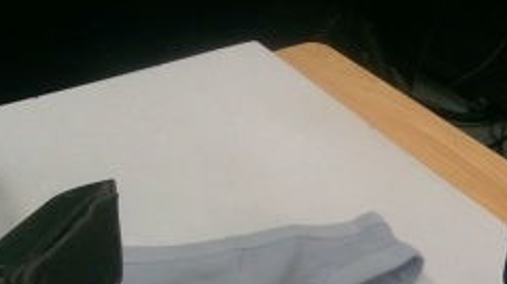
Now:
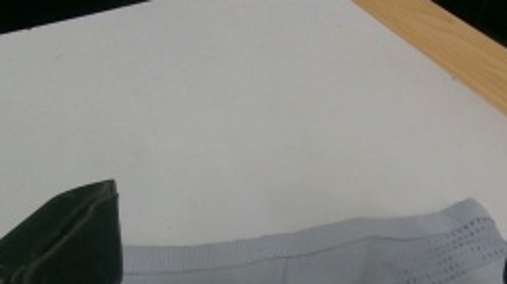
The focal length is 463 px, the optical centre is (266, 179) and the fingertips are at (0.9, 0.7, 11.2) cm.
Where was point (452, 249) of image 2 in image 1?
[357, 243]
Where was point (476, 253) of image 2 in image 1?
[373, 245]
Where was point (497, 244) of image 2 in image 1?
[389, 240]
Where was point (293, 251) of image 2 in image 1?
[247, 245]
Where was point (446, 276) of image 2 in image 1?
[351, 260]
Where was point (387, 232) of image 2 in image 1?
[311, 233]
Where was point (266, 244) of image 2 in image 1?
[228, 243]
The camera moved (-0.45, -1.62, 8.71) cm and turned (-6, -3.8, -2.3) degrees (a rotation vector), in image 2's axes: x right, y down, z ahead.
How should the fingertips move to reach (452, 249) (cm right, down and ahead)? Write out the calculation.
Match in image 1: (357, 243)
Lens distortion: small
With the camera's turn undone = (357, 243) rotated by (6, 3.8, 2.3) degrees = (387, 199)
Disparity in x = 387 - 452 = -65 px
Pixels from centre = 387 - 266 = 121 px
Depth = (focal length · move right - pixels from centre · move ahead) / disparity = (463 · (-0.45) - 121 · 8.71) / (-65) = (-208.35 - 1053.91) / (-65) = -1262.26 / (-65) = 19.4 cm
Right of the camera = (x - centre x) · depth / focal length = (452 - 266) · 19.4 / 463 = 7.8 cm
Down from the camera = (y - centre y) · depth / focal length = (249 - 179) · 19.4 / 463 = 2.9 cm
Offset = (right, down, depth) - fingertips = (7.8, 2.9, 19.4) - (0.9, 0.7, 11.2) = (6.9, 2.2, 8.2) cm
If I closed now, would that point be between the fingertips? no
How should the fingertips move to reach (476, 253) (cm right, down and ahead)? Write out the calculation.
Match in image 1: (373, 245)
Lens distortion: small
With the camera's turn undone = (373, 245) rotated by (6, 3.8, 2.3) degrees = (403, 202)
Disparity in x = 403 - 476 = -73 px
Pixels from centre = 403 - 266 = 137 px
Depth = (focal length · move right - pixels from centre · move ahead) / disparity = (463 · (-0.45) - 137 · 8.71) / (-73) = (-208.35 - 1193.27) / (-73) = -1401.62 / (-73) = 19.2 cm
Right of the camera = (x - centre x) · depth / focal length = (476 - 266) · 19.2 / 463 = 8.7 cm
Down from the camera = (y - centre y) · depth / focal length = (253 - 179) · 19.2 / 463 = 3.1 cm
Offset = (right, down, depth) - fingertips = (8.7, 3.1, 19.2) - (0.9, 0.7, 11.2) = (7.8, 2.4, 8.0) cm
If I closed now, would that point be between the fingertips? no
